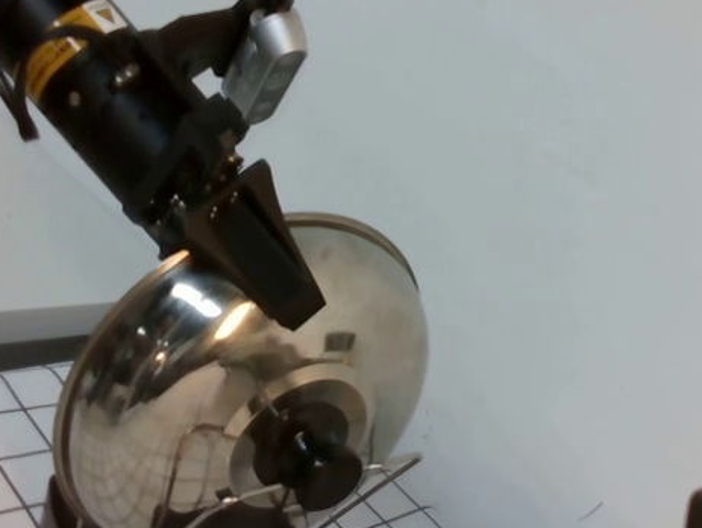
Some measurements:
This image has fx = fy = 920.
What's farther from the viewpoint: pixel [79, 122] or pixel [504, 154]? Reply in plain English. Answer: Of the pair pixel [79, 122] and pixel [504, 154], the one farther out is pixel [504, 154].
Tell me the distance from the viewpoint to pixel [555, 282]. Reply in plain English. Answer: The distance between the lens and pixel [555, 282] is 65.2 cm.
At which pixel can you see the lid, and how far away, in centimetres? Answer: [147, 410], 41.1 cm
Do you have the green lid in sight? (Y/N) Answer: N
